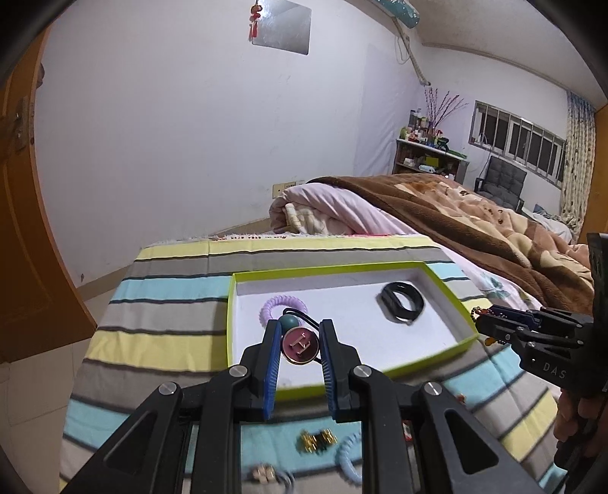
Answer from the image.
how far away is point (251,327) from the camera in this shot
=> 25 cm from the camera.
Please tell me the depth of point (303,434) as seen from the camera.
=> The depth is 16 cm.
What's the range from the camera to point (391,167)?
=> About 221 cm from the camera.
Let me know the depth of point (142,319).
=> 23 cm.
